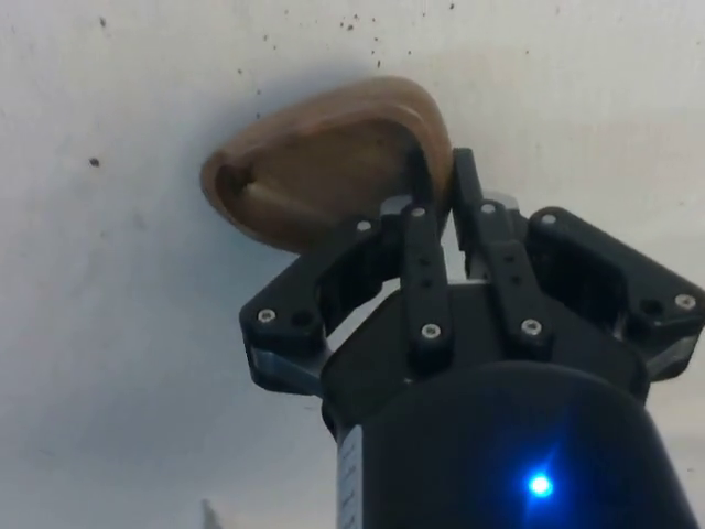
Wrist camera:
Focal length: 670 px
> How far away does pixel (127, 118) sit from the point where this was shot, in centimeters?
27.1 cm
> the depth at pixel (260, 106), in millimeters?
276 mm
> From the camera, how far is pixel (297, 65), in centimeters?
26.7 cm
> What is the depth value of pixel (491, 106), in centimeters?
29.1 cm
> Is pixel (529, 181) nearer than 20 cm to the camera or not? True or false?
false
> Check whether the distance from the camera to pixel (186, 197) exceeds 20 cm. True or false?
true
